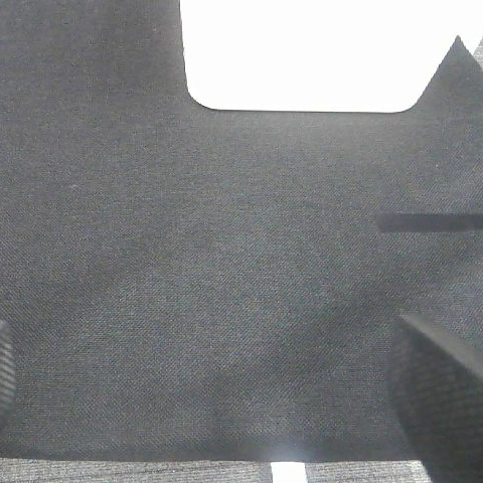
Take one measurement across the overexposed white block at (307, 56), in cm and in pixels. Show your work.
True size ≈ 20.3 cm
Opposite edges: (183, 56), (444, 56)
Apparent size = 444 − 183 = 261 px
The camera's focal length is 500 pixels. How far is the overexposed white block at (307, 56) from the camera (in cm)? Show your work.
Depth = focal length × true size / apparent size = 500 × 20.3 / 261 = 38.9 cm
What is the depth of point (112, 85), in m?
0.472
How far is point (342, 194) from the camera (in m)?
0.403
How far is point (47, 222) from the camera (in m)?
0.388
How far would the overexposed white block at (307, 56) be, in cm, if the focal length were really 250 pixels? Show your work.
Depth = focal length × true size / apparent size = 250 × 20.3 / 261 = 19.4 cm
